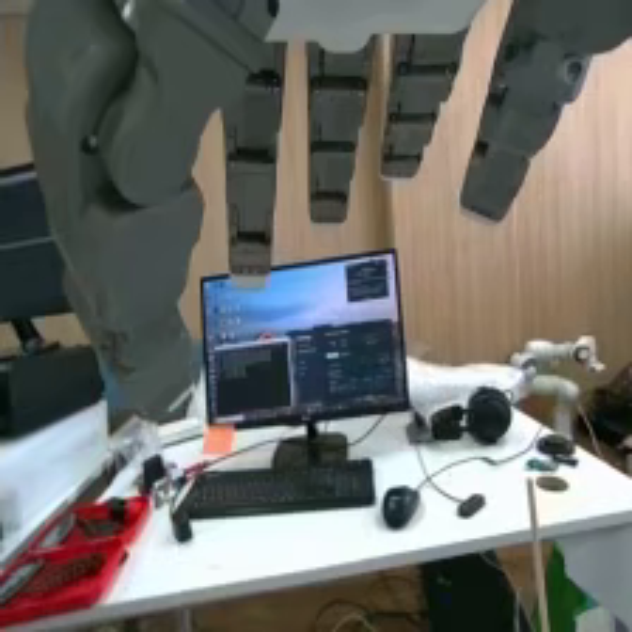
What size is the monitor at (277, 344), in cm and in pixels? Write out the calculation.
True size ≈ 53.4 cm
Endpoints: (206, 352), (402, 332)
Apparent size = √((402 − 206)² + (352 − 332)²) = 197 px
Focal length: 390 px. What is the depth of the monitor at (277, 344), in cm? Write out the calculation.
Distance = focal length × true size ÷ apparent size = 390 × 53.4 ÷ 197 = 105.7 cm
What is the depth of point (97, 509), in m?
0.869
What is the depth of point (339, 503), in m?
0.812
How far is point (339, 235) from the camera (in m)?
2.694
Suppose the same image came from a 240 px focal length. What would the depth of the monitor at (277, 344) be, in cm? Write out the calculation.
Distance = focal length × true size ÷ apparent size = 240 × 53.4 ÷ 197 = 65.1 cm
